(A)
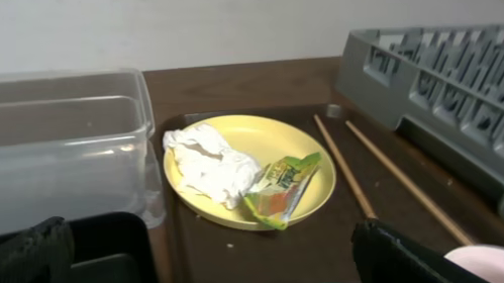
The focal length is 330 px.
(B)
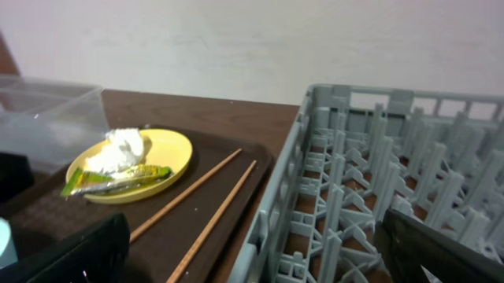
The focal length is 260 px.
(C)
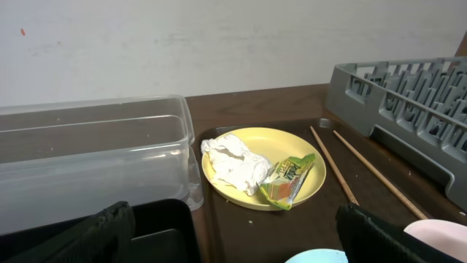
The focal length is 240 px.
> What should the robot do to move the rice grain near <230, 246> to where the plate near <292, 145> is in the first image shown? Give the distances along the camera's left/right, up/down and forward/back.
right 8.2 cm, then up 8.0 cm, then forward 11.7 cm
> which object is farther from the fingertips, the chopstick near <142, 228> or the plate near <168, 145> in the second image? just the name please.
the plate
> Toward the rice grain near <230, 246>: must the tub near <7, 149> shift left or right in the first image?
right
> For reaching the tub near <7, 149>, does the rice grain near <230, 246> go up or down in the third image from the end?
up
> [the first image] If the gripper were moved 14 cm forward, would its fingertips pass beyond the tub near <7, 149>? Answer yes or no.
no
